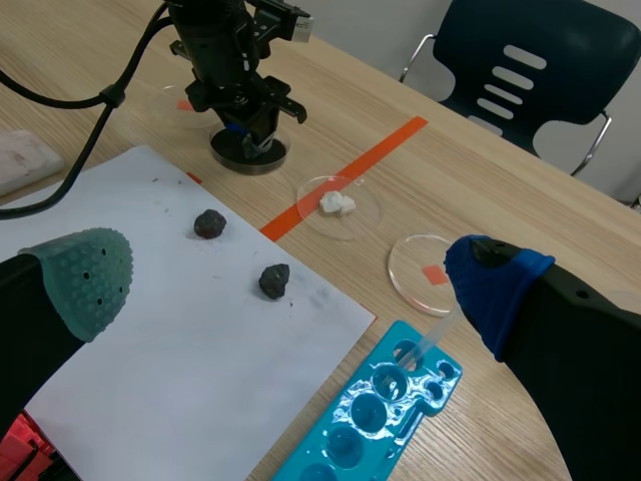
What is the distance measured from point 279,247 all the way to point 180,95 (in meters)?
0.26

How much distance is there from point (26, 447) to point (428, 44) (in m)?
1.27

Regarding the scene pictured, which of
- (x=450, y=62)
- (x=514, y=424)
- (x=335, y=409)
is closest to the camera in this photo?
(x=335, y=409)

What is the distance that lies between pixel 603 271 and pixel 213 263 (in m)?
0.41

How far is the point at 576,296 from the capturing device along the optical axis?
0.07 metres

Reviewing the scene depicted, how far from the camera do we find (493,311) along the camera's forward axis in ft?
0.31

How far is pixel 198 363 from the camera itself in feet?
0.92

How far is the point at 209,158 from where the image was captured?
420mm

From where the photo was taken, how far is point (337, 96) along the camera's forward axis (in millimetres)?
552

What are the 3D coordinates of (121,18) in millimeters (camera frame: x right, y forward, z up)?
(-305, 575, 327)

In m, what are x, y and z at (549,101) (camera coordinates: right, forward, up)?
(0.590, 1.027, 0.363)

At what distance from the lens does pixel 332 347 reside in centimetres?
30.9

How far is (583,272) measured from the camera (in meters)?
0.42

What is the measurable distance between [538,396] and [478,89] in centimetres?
119.4

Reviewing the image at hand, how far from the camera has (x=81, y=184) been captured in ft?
1.19

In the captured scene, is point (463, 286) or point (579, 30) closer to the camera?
point (463, 286)

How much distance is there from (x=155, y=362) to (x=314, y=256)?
0.16m

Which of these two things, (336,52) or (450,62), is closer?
(336,52)

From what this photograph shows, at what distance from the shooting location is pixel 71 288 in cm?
8.4

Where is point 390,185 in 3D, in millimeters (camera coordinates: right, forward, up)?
(73, 451, 60)

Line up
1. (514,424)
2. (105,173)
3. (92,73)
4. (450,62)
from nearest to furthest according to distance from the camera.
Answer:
(514,424) < (105,173) < (92,73) < (450,62)

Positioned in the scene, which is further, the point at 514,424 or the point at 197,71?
the point at 197,71

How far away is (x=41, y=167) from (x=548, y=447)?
0.49m
